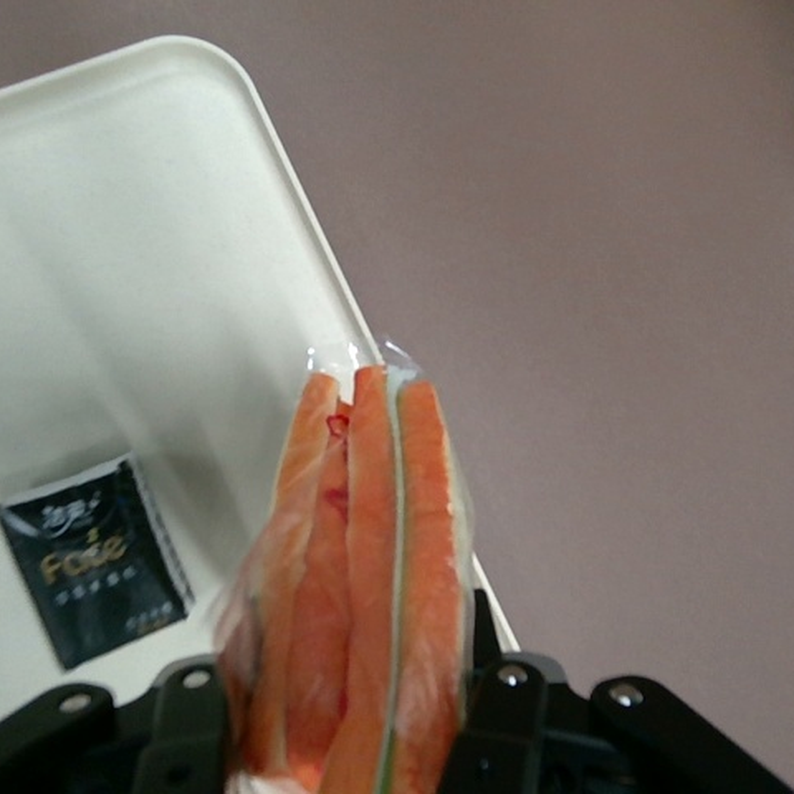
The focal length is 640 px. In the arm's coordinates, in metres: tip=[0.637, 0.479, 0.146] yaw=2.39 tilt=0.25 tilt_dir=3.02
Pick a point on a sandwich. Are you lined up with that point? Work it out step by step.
Sandwich: pixel (361, 579)
Where the gripper would land: (375, 616)
Error right in the picture ≈ -0.006 m
Error up in the picture ≈ 0.019 m
Picture right, in the arm's axes = (cos(yaw), sin(yaw)) = (cos(2.39), sin(2.39)) = (-0.731, 0.683)
Picture up, in the arm's axes = (-sin(yaw), cos(yaw)) = (-0.683, -0.731)
Move = error right × picture right + error up × picture up = -0.006 × (-0.731, 0.683) + 0.019 × (-0.683, -0.731) = (-0.009, -0.018) m
New position = tip + move = (0.637, 0.479) + (-0.009, -0.018) = (0.628, 0.461) m
Length of the move = √((-0.009)² + (-0.018)²) = 0.02012 m
Lined up (within 0.02 m)? 0.02012 ≥ 0.02, so no
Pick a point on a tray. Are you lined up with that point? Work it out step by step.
Tray: pixel (63, 267)
Where the gripper would land: (375, 616)
Error right in the picture ≈ -0.116 m
Error up in the picture ≈ 0.116 m
Picture right, in the arm's axes = (cos(yaw), sin(yaw)) = (cos(2.39), sin(2.39)) = (-0.731, 0.683)
Picture up, in the arm's axes = (-sin(yaw), cos(yaw)) = (-0.683, -0.731)
Move = error right × picture right + error up × picture up = -0.116 × (-0.731, 0.683) + 0.116 × (-0.683, -0.731) = (0.006, -0.164) m
New position = tip + move = (0.637, 0.479) + (0.006, -0.164) = (0.643, 0.315) m
Length of the move = √(0.006² + (-0.164)²) = 0.164 m
Lined up (within 0.02 m)? 0.164 ≥ 0.02, so no
